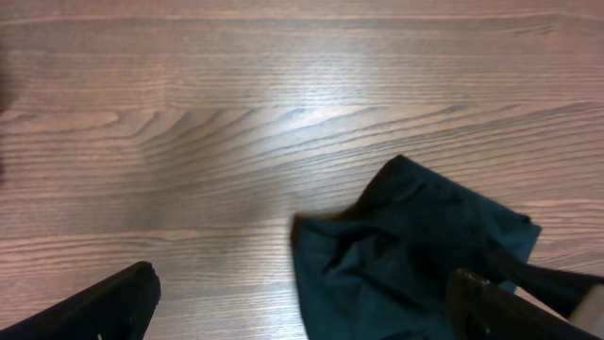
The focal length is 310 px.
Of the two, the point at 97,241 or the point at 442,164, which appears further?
the point at 442,164

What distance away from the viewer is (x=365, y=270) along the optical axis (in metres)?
0.302

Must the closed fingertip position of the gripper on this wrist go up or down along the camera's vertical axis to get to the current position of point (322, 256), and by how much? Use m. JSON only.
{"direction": "down", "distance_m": 0.051}

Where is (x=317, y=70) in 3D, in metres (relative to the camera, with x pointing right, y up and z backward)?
(0.016, 0.105, -0.323)

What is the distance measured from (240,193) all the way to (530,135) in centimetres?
35.0

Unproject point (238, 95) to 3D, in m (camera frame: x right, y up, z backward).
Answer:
(-0.066, 0.077, -0.315)

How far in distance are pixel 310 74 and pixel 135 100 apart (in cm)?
17.7

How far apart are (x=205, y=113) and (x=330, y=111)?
13.1 cm

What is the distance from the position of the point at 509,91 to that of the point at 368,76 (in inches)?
6.78

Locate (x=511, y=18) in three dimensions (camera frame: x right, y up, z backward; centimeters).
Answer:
(23.9, 17.3, -34.6)

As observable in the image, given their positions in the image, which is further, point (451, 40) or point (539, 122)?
point (539, 122)

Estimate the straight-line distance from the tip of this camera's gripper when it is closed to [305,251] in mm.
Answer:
216

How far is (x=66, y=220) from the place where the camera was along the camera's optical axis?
1.002 ft

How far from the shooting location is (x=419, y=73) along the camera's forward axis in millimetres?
338

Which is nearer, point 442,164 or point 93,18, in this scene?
point 93,18

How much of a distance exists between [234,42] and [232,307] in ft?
0.926

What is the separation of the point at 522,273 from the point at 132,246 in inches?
13.78

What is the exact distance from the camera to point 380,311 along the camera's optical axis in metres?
0.305

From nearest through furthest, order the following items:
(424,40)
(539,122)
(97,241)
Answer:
(97,241) < (424,40) < (539,122)

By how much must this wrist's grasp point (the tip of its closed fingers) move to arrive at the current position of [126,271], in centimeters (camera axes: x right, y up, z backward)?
(-4.7, 0.6, 1.2)

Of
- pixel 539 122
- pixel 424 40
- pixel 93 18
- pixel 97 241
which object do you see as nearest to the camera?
pixel 93 18

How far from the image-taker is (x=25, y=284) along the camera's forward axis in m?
0.307

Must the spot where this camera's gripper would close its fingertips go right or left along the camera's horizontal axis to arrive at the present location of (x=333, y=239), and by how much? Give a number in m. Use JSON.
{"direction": "right", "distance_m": 0.032}

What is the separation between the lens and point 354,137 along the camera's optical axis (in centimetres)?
33.6

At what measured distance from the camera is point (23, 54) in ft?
0.933

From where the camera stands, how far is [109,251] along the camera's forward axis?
0.314 m

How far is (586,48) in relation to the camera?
1.189ft
